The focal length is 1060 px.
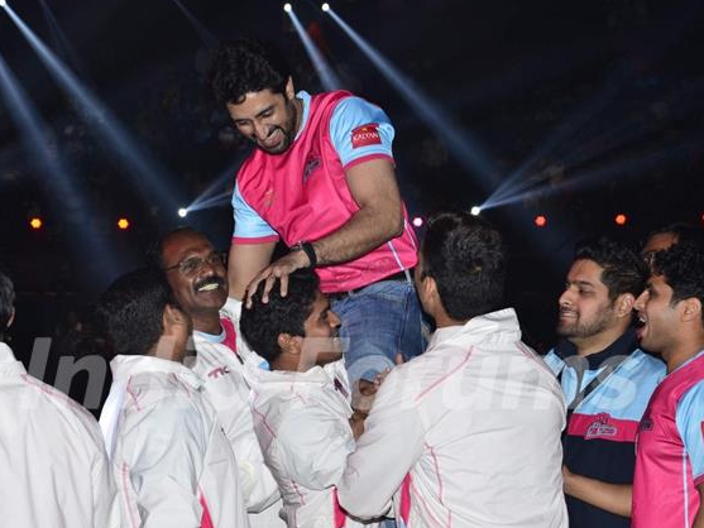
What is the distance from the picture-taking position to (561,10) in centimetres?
1413

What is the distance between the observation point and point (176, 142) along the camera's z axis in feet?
41.3

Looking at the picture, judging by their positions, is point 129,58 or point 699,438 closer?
point 699,438

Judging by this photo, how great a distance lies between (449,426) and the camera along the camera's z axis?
10.2 feet

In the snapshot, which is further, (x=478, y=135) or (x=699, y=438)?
(x=478, y=135)

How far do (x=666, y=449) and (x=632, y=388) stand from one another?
0.52 meters

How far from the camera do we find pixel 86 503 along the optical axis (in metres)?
3.18

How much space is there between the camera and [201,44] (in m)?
13.6

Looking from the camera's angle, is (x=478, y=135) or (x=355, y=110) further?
(x=478, y=135)

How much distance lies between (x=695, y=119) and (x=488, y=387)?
10544mm

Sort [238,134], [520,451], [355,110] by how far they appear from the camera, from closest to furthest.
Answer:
[520,451], [355,110], [238,134]

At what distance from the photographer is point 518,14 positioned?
1433 cm

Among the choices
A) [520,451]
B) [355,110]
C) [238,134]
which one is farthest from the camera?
[238,134]

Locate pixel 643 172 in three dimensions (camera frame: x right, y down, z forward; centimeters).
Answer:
(340, -107, 1245)

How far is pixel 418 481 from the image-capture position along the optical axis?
10.4ft

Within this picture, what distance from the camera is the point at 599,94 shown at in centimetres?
1325

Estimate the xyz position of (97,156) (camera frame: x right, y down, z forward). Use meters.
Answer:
(-2.96, -1.26, 12.33)

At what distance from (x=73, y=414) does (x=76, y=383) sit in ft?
23.3

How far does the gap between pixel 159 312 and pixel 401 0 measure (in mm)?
11081

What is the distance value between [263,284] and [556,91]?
422 inches

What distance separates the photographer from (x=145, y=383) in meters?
3.49

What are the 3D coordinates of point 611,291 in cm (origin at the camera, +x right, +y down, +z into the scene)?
(100, 11, 413)

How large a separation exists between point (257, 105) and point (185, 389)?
1055 mm
